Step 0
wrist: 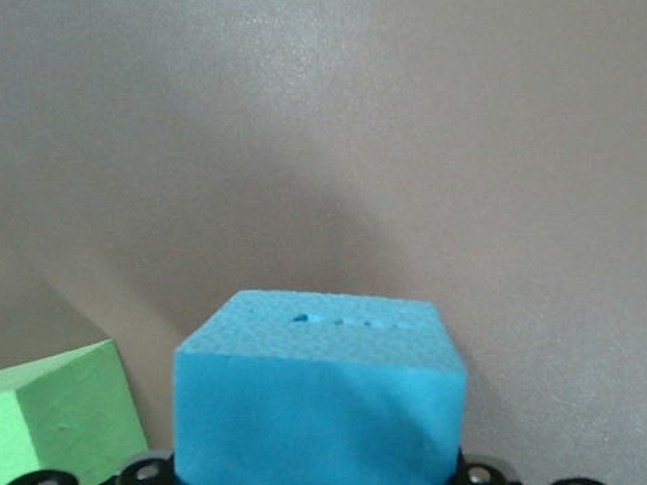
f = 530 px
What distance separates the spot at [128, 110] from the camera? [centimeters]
Seen from the camera, the spot at [128, 110] lies at a depth of 21.6 centimetres.
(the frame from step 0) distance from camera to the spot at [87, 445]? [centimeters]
The estimated depth of the spot at [87, 445] from the camera is 19.2 centimetres.
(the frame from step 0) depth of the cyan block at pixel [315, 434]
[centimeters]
The camera depth at the cyan block at pixel [315, 434] is 10.6 centimetres.
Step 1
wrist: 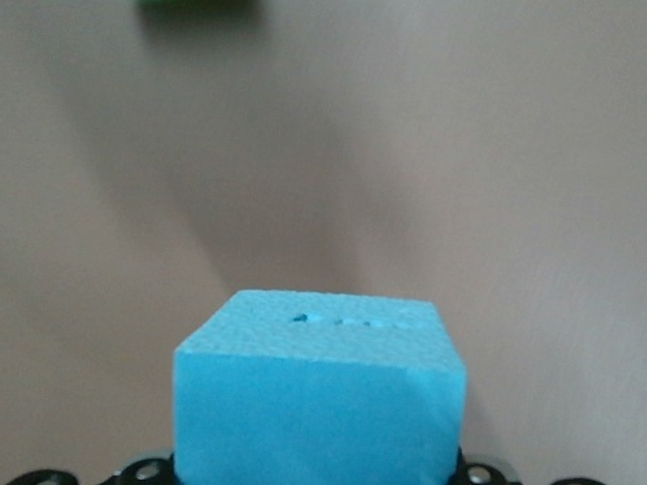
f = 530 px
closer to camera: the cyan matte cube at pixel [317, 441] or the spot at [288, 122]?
Of the two, the cyan matte cube at pixel [317, 441] and the spot at [288, 122], the one nearest the camera is the cyan matte cube at pixel [317, 441].
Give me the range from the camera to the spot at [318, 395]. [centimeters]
In camera coordinates, the spot at [318, 395] has a depth of 10.5 centimetres.
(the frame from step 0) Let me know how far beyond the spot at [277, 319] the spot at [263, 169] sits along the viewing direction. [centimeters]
The extra depth of the spot at [263, 169] over the spot at [277, 319] is 7.8 centimetres.
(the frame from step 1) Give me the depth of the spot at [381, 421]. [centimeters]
The spot at [381, 421] sits 10.5 centimetres from the camera.
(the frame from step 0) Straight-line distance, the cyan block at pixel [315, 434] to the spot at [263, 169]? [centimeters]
The distance separating the cyan block at pixel [315, 434] and the spot at [263, 169] is roughly 12.7 centimetres.
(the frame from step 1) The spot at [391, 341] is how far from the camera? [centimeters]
The camera depth at the spot at [391, 341] is 12.2 centimetres.
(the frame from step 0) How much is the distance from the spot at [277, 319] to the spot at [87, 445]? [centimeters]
The straight-line distance between the spot at [277, 319] and the spot at [87, 445] is 10.6 centimetres.
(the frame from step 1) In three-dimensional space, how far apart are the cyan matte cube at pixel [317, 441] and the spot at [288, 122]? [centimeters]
The cyan matte cube at pixel [317, 441] and the spot at [288, 122] sit about 17.3 centimetres from each other.
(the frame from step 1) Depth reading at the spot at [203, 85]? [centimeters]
The spot at [203, 85] is at a depth of 25.5 centimetres.
